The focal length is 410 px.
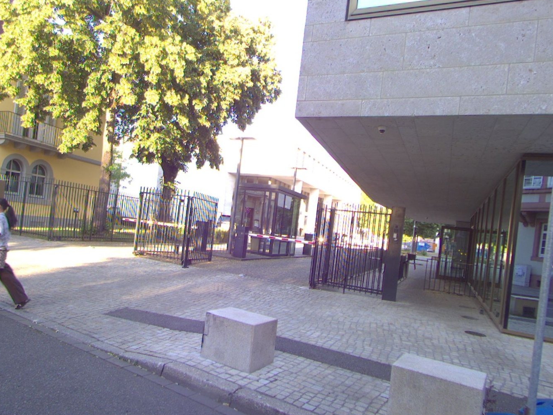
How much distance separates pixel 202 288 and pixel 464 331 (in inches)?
195

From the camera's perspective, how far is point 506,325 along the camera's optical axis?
23.4 feet

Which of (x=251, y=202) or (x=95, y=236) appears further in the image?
(x=251, y=202)

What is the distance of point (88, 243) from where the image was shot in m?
15.4

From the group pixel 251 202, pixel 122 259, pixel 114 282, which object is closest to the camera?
pixel 114 282

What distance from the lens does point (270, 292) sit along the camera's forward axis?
909cm

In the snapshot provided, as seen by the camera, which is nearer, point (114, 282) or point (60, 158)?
point (114, 282)

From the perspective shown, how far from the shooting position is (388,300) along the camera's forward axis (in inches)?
384

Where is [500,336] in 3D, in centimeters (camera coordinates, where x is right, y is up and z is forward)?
(361, -203, 691)

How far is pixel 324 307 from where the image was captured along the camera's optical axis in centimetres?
791

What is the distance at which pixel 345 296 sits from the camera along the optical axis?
973 cm

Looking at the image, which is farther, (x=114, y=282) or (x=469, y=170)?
(x=469, y=170)

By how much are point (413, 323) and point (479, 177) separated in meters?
4.31

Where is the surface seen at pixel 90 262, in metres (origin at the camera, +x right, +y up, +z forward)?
(-4.99, -1.41, 10.56)

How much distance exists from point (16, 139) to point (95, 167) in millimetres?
5872

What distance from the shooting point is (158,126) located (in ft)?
62.0

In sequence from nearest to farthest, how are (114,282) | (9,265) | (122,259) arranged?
(9,265) → (114,282) → (122,259)

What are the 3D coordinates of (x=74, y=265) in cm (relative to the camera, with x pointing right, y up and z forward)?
(-507, -140, 986)

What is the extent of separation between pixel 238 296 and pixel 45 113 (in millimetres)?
13614

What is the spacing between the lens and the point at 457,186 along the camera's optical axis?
38.1ft

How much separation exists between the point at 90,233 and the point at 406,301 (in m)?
13.2

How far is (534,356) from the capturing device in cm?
597

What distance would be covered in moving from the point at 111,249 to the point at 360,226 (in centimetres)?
879
